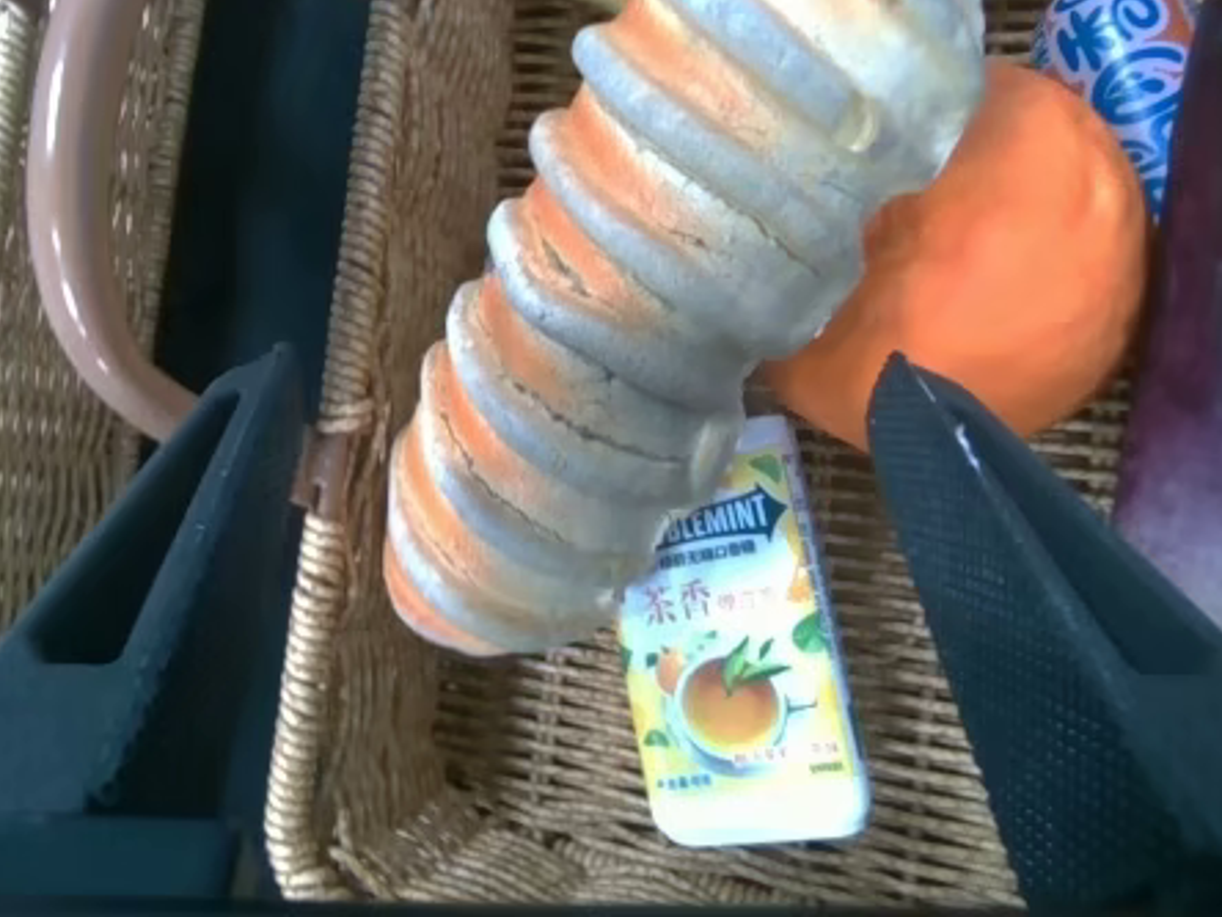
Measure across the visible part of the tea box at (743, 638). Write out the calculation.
Actual size ≈ 4.0 cm
Edge pixels: (624, 663), (832, 621)
Size in pixels = √((832 - 624)² + (663 - 621)²) = 212 px
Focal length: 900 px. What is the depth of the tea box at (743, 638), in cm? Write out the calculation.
Depth = focal length × actual size / size in pixels = 900 × 4.0 / 212 = 17.0 cm
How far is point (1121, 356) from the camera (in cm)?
14.7
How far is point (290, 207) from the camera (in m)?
0.276
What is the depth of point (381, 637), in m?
0.199
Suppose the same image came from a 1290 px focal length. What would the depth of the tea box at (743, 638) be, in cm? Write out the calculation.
Depth = focal length × actual size / size in pixels = 1290 × 4.0 / 212 = 24.3 cm
